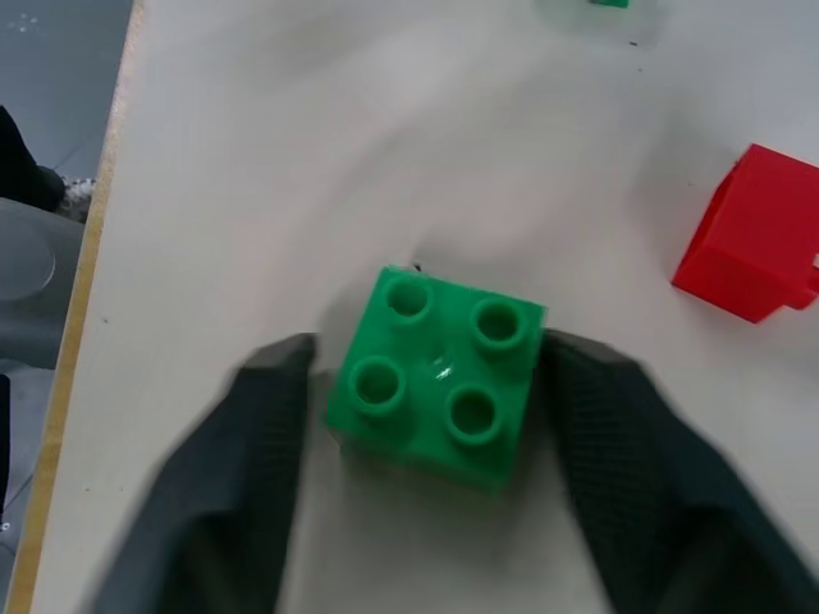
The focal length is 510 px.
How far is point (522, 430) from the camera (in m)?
0.099
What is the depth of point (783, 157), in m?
0.107
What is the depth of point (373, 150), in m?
0.136
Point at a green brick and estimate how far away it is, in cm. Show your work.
Position in the image: (433, 383)
Opposite edges: (350, 350), (526, 400)
Span in the image = √((526 − 350)² + (400 − 350)²) = 183 px
True span ≈ 3.2 cm
Depth = focal length × true span / span in the image = 510 × 3.2 / 183 = 8.9 cm
